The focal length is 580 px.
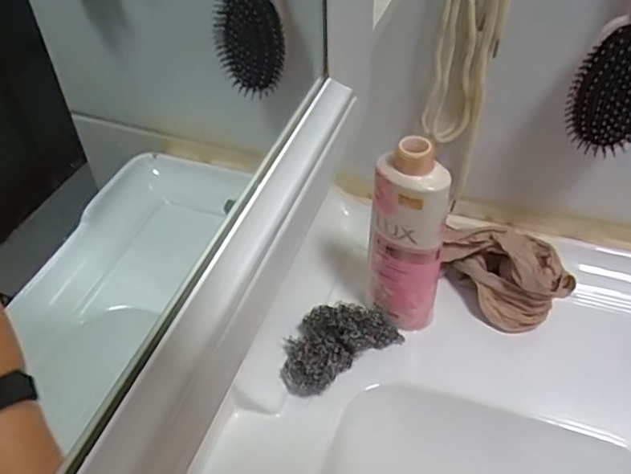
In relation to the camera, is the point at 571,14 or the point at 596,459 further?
the point at 571,14

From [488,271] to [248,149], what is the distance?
31.1 centimetres

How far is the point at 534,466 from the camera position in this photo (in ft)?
1.652

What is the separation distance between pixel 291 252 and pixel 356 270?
0.254ft

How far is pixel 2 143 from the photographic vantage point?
1.467m

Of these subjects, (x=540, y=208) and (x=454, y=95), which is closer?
(x=454, y=95)

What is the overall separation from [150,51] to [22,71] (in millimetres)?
931

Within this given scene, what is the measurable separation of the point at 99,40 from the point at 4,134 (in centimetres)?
98.3

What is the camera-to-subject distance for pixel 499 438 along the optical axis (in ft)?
1.667

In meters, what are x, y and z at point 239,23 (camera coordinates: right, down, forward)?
(-0.068, -0.190, 0.513)

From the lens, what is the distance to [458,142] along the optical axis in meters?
0.557

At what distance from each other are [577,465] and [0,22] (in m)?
1.409

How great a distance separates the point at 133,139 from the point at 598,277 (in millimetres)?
562

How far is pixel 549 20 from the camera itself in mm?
671

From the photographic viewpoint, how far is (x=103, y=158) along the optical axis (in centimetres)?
77.7

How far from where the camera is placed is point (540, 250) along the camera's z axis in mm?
565

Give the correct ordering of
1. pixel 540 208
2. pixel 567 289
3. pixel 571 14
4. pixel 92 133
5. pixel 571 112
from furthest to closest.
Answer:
pixel 92 133 > pixel 571 14 > pixel 540 208 > pixel 567 289 > pixel 571 112

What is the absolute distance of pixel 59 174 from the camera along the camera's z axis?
1.565m

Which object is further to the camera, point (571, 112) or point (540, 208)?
point (540, 208)

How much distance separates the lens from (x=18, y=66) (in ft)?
4.503

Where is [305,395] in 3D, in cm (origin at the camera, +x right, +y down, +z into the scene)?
(-0.9, 14.4, 52.3)

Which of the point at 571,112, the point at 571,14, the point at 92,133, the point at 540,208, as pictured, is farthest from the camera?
the point at 92,133

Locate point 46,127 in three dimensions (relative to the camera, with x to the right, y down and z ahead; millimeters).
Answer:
(-686, -280, 1473)
